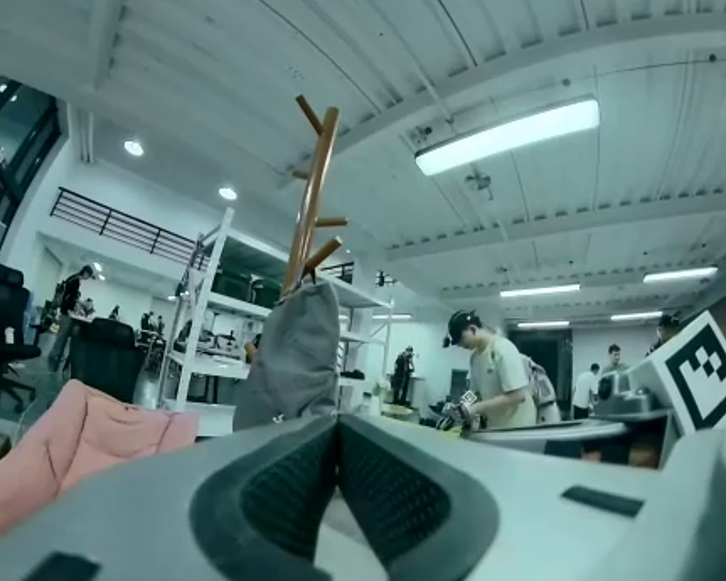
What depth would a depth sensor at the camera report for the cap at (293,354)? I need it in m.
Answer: ~0.28 metres
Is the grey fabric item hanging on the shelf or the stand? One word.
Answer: Stand
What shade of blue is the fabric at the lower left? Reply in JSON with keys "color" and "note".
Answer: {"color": "pink", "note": "The fabric at the lower left is pink, not blue."}
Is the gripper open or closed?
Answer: Closed, fingertips touching
